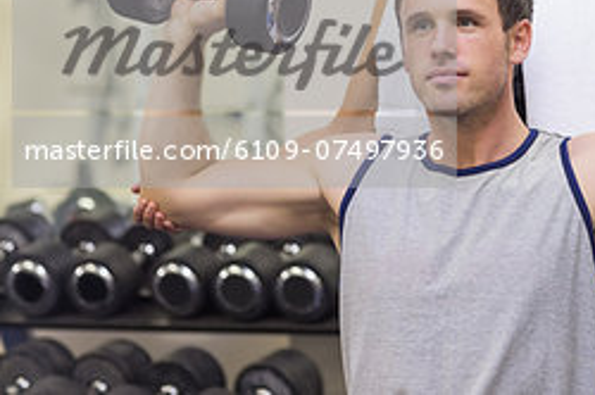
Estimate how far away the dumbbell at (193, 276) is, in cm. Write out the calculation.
Opposite edges: (219, 246), (172, 316)
Actual span ≈ 17.1 cm
Apparent span = √((219 − 172)² + (316 − 246)²) = 84 px
Focal length ≈ 2910 px
Distance = focal length × actual span ÷ apparent span = 2910 × 17.1 ÷ 84 = 592.4 cm
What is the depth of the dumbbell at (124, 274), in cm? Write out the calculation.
Opposite edges: (143, 226), (80, 312)
Actual span ≈ 21.5 cm
Apparent span = √((143 − 80)² + (312 − 226)²) = 107 px
Distance = focal length × actual span ÷ apparent span = 2910 × 21.5 ÷ 107 = 584.7 cm
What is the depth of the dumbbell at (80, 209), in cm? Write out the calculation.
Opposite edges: (52, 215), (115, 200)
Actual span ≈ 14.9 cm
Apparent span = √((115 − 52)² + (215 − 200)²) = 65 px
Distance = focal length × actual span ÷ apparent span = 2910 × 14.9 ÷ 65 = 667.1 cm
